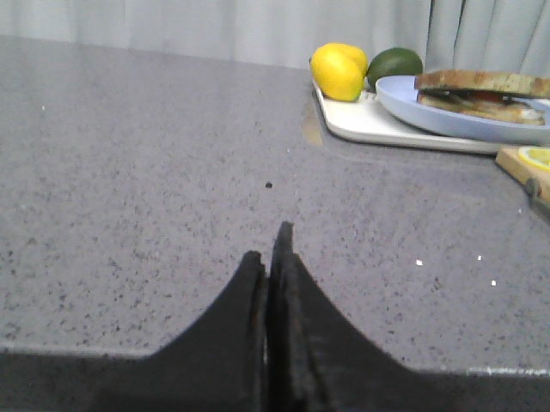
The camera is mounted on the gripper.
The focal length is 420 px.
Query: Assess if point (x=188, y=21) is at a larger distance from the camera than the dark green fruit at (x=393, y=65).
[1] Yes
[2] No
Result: 1
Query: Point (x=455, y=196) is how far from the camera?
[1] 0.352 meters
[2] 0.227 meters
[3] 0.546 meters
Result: 1
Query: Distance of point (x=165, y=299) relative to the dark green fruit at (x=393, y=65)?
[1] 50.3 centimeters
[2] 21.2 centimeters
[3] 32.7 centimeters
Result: 1
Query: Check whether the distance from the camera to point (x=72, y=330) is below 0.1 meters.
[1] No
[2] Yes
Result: 1
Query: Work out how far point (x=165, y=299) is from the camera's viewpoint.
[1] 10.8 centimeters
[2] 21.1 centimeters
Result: 2
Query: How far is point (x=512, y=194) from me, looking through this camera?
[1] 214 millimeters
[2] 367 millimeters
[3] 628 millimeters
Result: 2
